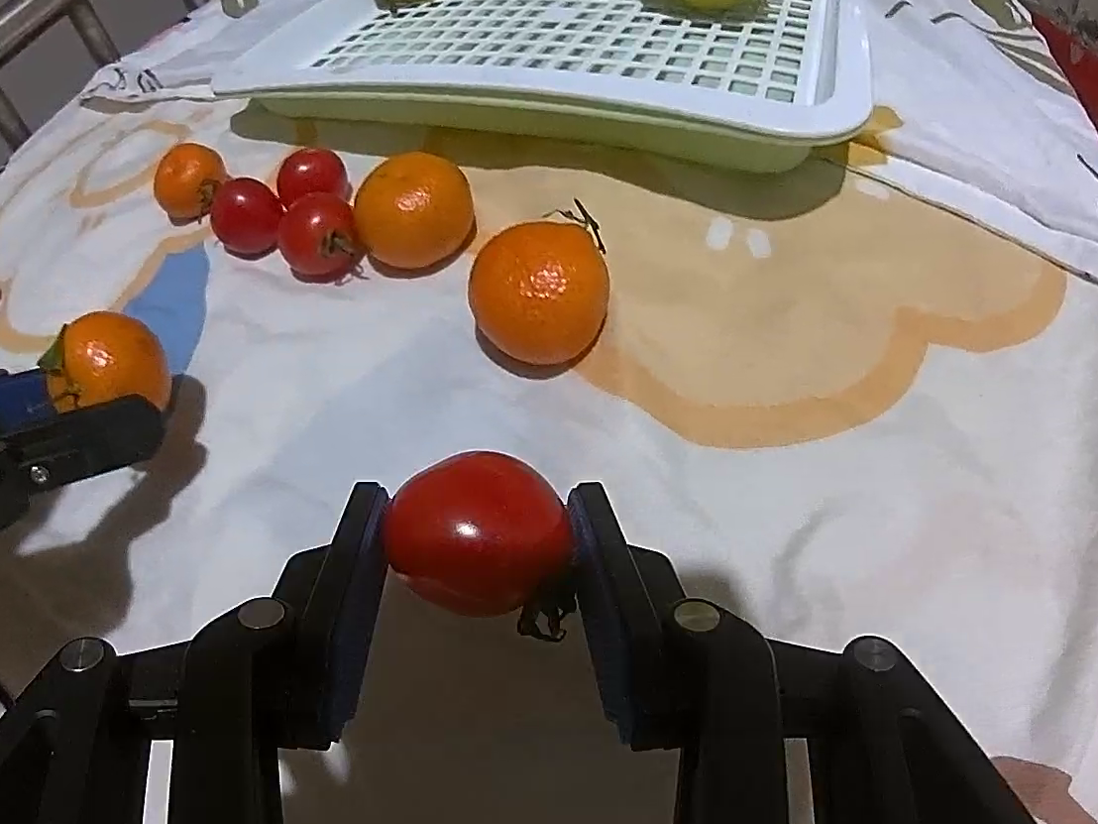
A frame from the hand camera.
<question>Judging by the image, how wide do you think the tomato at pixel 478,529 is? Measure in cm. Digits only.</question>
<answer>3.1</answer>
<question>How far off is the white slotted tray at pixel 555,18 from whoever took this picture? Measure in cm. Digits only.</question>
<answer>28.7</answer>
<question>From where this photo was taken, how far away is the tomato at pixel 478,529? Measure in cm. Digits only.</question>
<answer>9.8</answer>
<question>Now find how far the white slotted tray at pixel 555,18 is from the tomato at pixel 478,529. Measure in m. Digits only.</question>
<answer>0.280</answer>
